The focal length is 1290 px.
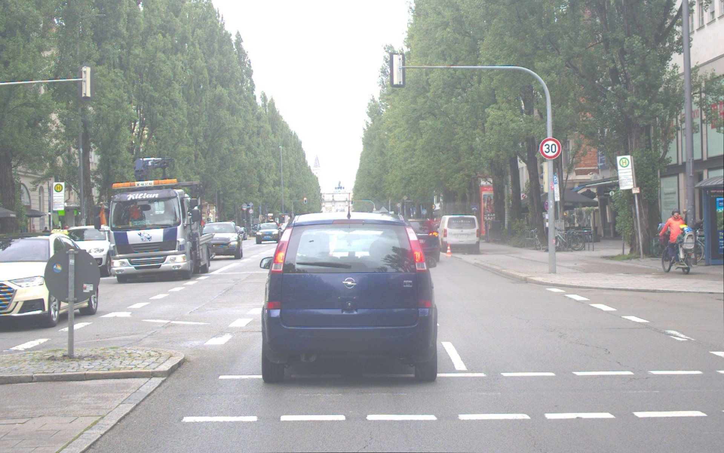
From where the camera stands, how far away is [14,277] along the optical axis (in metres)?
19.6

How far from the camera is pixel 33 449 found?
902 centimetres

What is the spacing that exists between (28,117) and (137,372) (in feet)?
147

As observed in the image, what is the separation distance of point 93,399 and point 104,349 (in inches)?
185

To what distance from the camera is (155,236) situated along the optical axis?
1435 inches

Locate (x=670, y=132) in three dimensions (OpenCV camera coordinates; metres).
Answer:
(10.51, -2.99, 43.65)

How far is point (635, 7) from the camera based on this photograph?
44.7m

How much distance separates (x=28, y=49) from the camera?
178 ft

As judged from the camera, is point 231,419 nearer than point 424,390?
Yes

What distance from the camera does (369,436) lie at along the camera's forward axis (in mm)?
9479

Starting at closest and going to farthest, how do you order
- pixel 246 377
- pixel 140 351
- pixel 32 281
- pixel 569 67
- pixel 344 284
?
pixel 344 284
pixel 246 377
pixel 140 351
pixel 32 281
pixel 569 67

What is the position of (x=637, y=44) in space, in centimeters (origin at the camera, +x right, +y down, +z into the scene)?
(914, -578, 4244)

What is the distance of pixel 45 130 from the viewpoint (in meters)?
62.9

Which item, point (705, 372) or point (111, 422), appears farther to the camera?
point (705, 372)

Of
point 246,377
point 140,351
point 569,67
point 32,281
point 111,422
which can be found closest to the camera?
point 111,422

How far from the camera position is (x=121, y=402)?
1116 cm

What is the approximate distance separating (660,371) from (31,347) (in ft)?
26.8

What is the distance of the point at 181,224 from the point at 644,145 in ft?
55.5

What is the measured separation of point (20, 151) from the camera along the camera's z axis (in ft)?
204

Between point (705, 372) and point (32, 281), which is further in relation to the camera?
point (32, 281)

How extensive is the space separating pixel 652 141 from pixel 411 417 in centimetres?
3527

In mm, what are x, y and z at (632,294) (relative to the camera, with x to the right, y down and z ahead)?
(5930, 1570, 28053)

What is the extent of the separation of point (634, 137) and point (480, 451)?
38.6 metres
